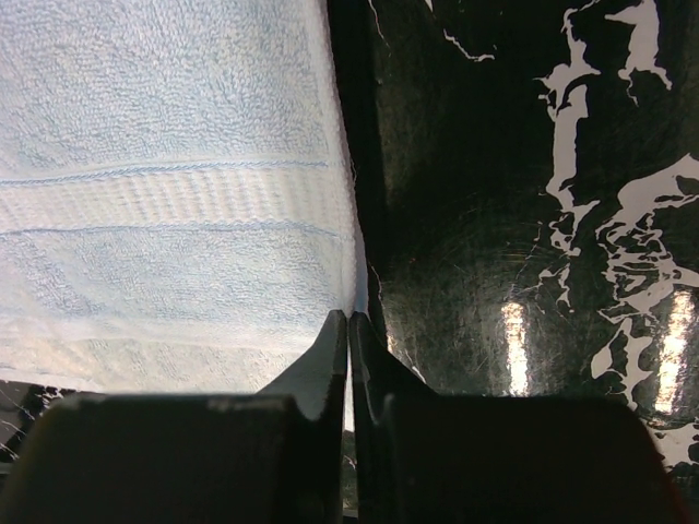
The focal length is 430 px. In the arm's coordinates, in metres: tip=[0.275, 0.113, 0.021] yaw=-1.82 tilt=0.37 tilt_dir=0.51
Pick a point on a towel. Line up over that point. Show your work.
Towel: pixel (180, 248)
Going straight down, the gripper lands at: (359, 296)
Offset right in the picture ≈ -0.074 m
Offset up in the picture ≈ 0.011 m
Picture right, in the arm's axes = (cos(yaw), sin(yaw)) = (cos(-1.82), sin(-1.82)) = (-0.247, -0.969)
Picture up, in the arm's axes = (-sin(yaw), cos(yaw)) = (0.969, -0.247)
Move = offset right · picture right + offset up · picture up = -0.074 · (-0.247, -0.969) + 0.011 · (0.969, -0.247) = (0.029, 0.069) m
New position = tip + move = (0.275, 0.113) + (0.029, 0.069) = (0.304, 0.182) m
Length of the move = √(0.029² + 0.069²) = 0.075 m
Lined up to begin with (within 0.02 m)? 0.075 ≥ 0.02, so no
